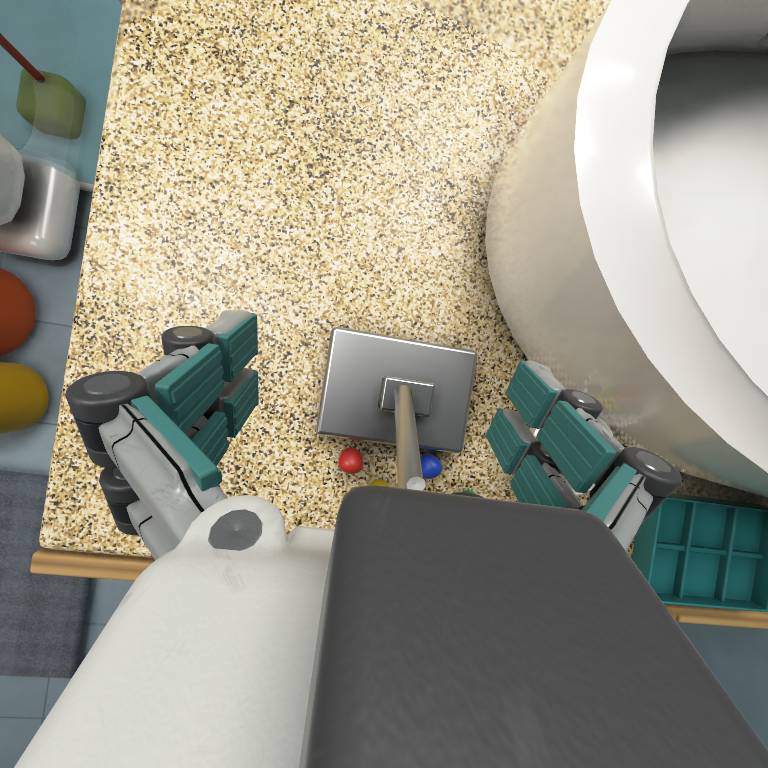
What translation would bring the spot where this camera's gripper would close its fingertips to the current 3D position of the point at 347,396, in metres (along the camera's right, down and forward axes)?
(-0.033, 0.012, 0.126)

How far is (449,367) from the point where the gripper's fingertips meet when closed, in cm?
15.0

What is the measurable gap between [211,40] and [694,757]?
460 mm

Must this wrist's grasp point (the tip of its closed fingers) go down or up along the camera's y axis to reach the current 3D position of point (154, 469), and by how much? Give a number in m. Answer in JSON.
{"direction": "down", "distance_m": 0.018}

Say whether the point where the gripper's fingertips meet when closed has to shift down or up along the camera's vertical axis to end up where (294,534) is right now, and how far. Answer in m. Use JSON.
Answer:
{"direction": "down", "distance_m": 0.027}

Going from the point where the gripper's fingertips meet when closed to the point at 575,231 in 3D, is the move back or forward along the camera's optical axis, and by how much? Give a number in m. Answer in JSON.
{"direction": "forward", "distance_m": 0.041}

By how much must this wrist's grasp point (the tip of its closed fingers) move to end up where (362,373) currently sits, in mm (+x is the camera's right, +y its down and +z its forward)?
(-20, -8, 127)

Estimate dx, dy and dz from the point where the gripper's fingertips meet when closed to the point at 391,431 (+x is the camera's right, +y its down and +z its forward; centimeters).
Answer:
(0.6, 4.5, 13.1)

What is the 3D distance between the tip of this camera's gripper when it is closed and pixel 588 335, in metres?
0.16

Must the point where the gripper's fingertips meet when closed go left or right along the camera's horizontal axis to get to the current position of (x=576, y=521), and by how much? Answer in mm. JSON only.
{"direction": "right", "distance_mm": 21}

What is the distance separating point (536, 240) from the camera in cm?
22.5

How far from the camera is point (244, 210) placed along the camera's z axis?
11.20 inches

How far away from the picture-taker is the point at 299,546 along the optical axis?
0.05 meters

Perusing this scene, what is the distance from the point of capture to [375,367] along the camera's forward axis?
27.8 centimetres

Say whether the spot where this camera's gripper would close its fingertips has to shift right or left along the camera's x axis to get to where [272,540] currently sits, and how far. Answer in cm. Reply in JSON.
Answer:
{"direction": "left", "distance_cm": 1.8}

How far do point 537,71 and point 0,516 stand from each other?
179.9 centimetres

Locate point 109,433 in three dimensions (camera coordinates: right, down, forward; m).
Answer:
(-0.061, 0.011, 0.068)

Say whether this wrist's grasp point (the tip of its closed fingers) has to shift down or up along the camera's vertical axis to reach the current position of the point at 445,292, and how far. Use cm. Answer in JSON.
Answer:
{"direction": "up", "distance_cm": 9.1}

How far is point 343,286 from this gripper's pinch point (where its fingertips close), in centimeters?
17.7

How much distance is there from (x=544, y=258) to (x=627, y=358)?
0.09m
